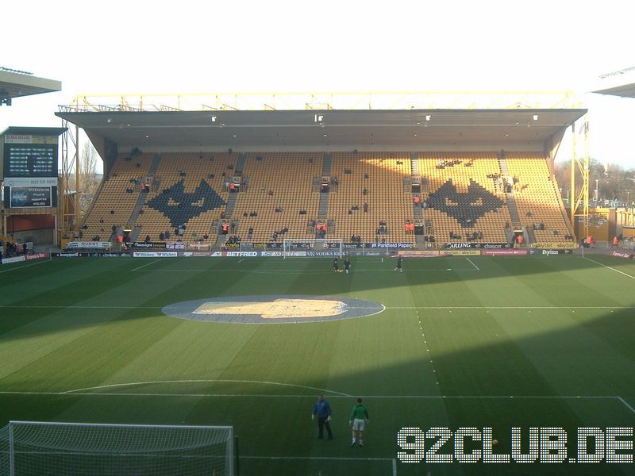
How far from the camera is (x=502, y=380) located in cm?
1955

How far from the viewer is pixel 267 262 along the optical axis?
49.0 meters

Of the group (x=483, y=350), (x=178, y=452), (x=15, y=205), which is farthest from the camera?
(x=15, y=205)

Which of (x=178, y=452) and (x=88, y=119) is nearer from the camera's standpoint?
(x=178, y=452)

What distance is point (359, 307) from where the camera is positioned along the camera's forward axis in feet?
103

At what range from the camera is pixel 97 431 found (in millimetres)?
15430

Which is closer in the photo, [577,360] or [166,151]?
[577,360]

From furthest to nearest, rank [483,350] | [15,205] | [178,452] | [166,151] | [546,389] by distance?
[166,151] > [15,205] > [483,350] > [546,389] > [178,452]

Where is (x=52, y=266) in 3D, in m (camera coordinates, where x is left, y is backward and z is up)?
(18.05, -46.97, -1.98)

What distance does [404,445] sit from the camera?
15.2 metres

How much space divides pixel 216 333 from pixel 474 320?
1037 centimetres

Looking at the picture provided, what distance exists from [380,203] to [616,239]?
760 inches

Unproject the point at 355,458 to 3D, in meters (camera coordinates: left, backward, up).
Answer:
(-0.80, -14.57, -4.68)

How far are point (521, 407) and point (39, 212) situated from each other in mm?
44711

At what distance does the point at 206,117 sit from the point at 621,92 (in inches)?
1256

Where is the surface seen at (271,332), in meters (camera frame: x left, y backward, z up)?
(1.77, -26.33, -3.60)

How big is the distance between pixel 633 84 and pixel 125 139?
43.7 m

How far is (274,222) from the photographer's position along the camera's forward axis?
193 feet

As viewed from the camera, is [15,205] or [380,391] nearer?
[380,391]

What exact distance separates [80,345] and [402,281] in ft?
65.9

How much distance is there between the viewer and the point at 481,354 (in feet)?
74.1

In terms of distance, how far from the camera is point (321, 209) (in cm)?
5988

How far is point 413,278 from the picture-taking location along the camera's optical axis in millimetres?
40281
